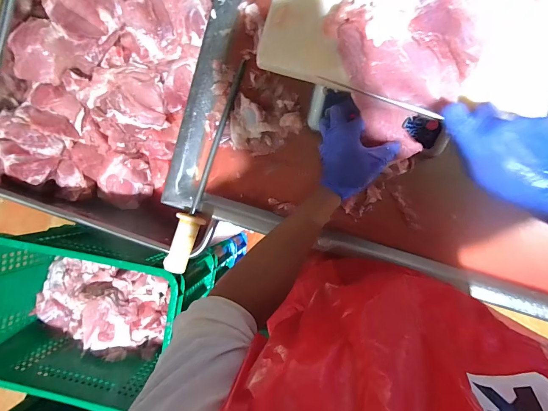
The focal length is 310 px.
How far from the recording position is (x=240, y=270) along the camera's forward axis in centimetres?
36.8

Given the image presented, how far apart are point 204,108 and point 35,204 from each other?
0.542 meters

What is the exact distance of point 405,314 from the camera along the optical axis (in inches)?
10.96

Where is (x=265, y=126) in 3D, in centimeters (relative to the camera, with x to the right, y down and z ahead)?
(-1.4, -13.7, 53.4)

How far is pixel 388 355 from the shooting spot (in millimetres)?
232

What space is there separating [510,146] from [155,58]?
80.9 centimetres

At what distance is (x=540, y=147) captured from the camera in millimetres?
290

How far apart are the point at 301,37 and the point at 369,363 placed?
39.1cm

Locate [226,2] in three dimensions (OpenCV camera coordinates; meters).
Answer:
(-0.085, -0.363, 0.548)

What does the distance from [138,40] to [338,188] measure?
0.682 metres

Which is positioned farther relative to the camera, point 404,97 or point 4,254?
point 4,254

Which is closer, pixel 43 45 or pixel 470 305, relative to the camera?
pixel 470 305

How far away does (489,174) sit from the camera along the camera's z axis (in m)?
0.313

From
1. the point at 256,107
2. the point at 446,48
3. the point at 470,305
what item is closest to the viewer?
the point at 470,305

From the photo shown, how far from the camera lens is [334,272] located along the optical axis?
47.9 cm

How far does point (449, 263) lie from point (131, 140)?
82.3 cm

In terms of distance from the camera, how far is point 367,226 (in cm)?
54.8

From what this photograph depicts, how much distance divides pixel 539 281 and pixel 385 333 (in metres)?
0.434

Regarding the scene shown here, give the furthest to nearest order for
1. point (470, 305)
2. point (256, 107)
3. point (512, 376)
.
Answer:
point (256, 107) > point (470, 305) > point (512, 376)

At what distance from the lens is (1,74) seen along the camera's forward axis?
0.819 meters

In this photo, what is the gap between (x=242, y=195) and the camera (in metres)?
0.567

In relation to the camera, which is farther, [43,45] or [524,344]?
[43,45]

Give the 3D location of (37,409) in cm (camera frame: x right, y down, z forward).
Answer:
(-63.5, 54.7, 82.5)
